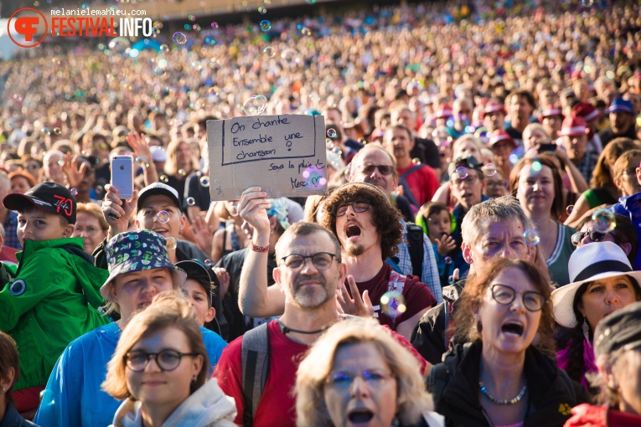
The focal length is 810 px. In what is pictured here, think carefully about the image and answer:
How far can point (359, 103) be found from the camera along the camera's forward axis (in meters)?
14.8

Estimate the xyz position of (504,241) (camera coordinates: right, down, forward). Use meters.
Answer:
(0.88, 0.13, 3.90)

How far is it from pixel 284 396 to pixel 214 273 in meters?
1.74

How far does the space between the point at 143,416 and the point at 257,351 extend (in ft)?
1.74

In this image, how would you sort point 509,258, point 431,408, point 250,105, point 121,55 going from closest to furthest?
point 431,408, point 509,258, point 250,105, point 121,55

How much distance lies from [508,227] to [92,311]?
2304 millimetres

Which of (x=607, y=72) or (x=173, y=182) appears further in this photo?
(x=607, y=72)

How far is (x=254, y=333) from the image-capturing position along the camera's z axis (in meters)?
3.37

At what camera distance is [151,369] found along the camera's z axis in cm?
293

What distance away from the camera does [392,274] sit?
4.24 metres

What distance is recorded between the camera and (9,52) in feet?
149

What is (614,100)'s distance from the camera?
352 inches

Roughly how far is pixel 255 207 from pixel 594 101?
24.9 ft

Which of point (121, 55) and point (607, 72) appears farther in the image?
point (121, 55)

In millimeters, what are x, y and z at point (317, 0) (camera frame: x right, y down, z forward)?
(-115, -9779, 37344)

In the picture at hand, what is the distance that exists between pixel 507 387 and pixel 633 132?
6.50 metres

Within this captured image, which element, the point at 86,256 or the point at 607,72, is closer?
the point at 86,256

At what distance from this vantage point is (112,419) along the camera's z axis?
3506 millimetres

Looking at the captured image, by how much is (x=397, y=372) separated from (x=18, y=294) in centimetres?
237

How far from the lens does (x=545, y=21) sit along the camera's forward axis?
21.5 metres

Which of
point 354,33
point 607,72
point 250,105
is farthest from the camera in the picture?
point 354,33

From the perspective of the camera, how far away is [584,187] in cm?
696

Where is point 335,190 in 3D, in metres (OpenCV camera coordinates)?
(0.08, -0.13, 4.53)
